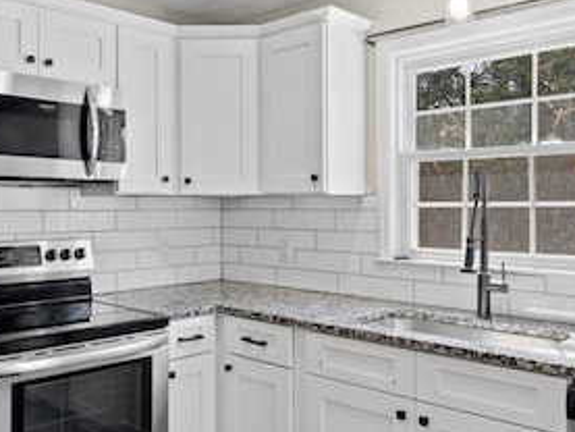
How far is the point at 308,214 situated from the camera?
332 centimetres

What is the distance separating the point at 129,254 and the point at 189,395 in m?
0.85

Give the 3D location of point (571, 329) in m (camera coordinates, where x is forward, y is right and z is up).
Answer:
(2.47, 0.99, -0.40)

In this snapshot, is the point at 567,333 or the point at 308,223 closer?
the point at 567,333

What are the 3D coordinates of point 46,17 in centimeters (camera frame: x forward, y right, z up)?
(256, -100, 82)

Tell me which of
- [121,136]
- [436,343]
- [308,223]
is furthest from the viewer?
[308,223]

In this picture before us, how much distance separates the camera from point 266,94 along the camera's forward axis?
3.13 m

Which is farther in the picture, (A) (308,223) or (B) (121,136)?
(A) (308,223)

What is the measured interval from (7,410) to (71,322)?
387 millimetres

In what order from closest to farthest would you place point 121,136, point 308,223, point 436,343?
point 436,343, point 121,136, point 308,223

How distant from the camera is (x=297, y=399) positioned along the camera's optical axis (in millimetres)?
2575

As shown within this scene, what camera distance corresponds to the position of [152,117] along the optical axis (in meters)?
3.02

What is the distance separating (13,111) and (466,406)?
190cm

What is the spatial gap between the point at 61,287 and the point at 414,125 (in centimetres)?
178

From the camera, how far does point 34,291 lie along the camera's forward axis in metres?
2.73

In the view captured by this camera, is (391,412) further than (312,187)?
No

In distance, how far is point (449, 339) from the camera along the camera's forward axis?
2225 millimetres

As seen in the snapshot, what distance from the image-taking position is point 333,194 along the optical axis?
2958 mm

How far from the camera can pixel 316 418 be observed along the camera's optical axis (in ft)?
8.24

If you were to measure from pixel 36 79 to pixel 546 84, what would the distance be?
2026mm

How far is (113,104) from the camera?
273cm

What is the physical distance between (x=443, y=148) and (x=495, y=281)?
645 mm

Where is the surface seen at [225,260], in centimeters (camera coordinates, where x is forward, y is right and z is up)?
(372, -37, -26)
